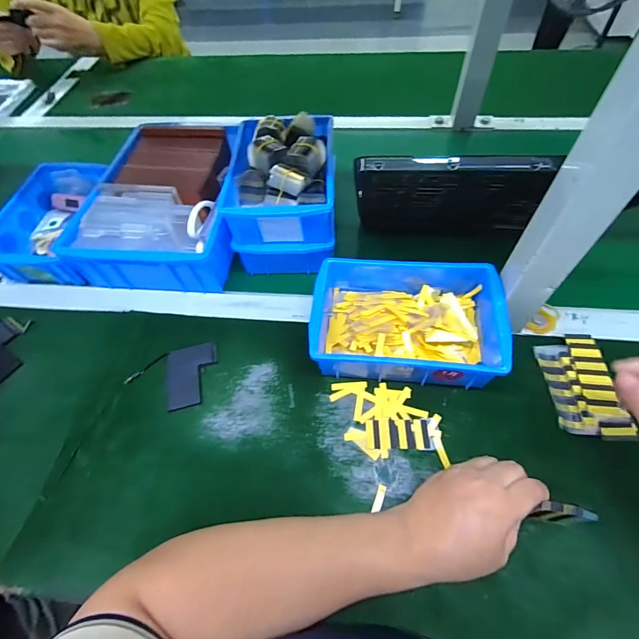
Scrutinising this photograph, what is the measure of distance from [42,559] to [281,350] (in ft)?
0.968

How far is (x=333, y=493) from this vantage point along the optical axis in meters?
0.348

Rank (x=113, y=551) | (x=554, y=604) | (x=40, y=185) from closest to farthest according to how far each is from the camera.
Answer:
(x=554, y=604), (x=113, y=551), (x=40, y=185)

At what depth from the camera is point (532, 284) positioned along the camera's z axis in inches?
13.71

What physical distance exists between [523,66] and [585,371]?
1038 mm

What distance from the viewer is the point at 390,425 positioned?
37.5 centimetres

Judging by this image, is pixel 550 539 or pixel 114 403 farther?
pixel 114 403

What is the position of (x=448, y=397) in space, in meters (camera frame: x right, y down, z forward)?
(0.142, 0.086, 0.388)

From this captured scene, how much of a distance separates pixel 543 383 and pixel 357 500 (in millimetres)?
241

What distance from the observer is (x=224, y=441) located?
1.246ft

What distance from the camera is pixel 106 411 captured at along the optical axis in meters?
0.406

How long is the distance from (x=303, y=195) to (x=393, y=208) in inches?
4.80

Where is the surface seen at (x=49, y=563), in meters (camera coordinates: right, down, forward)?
(-0.247, 0.224, 0.331)

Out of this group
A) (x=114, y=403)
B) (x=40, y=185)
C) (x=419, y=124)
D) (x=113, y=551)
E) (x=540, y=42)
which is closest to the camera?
(x=113, y=551)

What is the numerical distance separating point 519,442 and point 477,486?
11.4 centimetres

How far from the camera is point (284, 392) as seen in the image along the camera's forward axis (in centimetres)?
40.6

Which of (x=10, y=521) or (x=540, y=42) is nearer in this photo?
(x=10, y=521)

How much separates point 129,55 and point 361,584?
1.202 meters

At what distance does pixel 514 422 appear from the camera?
14.40 inches

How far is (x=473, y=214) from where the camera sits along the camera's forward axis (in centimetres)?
42.7

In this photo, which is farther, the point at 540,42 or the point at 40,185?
the point at 540,42

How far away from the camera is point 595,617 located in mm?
284

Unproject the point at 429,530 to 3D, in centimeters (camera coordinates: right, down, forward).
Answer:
(8.3, 15.9, 26.7)
